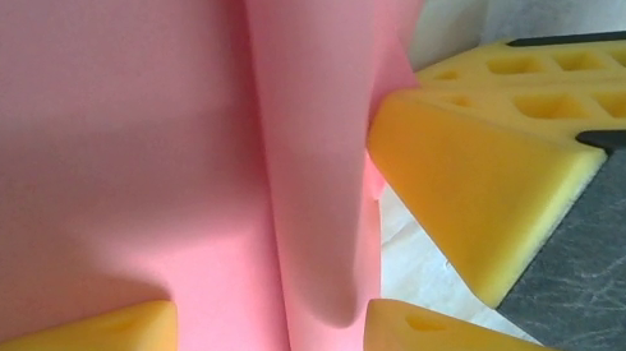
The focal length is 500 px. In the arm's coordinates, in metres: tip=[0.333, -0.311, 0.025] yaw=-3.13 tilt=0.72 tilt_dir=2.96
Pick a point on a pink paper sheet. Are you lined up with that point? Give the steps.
Pink paper sheet: at (69, 151)
Going straight down, the gripper lands at: (241, 293)
Gap right in the picture ≈ -0.023 m
Gap up in the picture ≈ 0.043 m
Picture right, in the arm's axes = (cos(yaw), sin(yaw)) = (cos(-3.13), sin(-3.13)) = (-1.000, -0.012)
Picture up, in the arm's axes = (-sin(yaw), cos(yaw)) = (0.012, -1.000)
Move = gap right × picture right + gap up × picture up = -0.023 × (-1.000, -0.012) + 0.043 × (0.012, -1.000) = (0.024, -0.043) m
New position = tip + move = (0.333, -0.311) + (0.024, -0.043) = (0.357, -0.354) m
Length of the move = √(0.024² + (-0.043)²) = 0.049 m
Lined up (within 0.02 m)? 0.049 ≥ 0.02, so no
